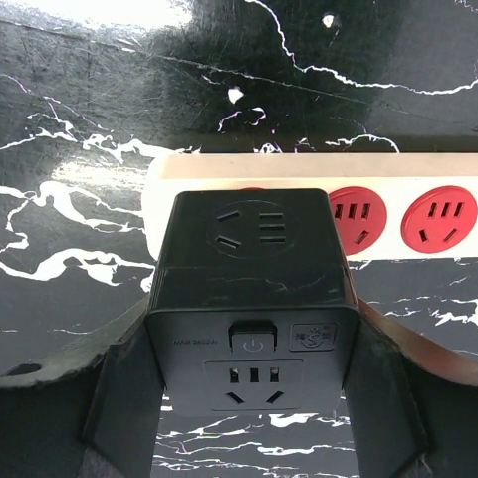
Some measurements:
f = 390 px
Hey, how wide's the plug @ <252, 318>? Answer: 5.6 centimetres.
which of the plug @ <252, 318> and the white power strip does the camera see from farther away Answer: The white power strip.
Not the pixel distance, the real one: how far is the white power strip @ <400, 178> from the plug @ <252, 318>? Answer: 10.5 centimetres.
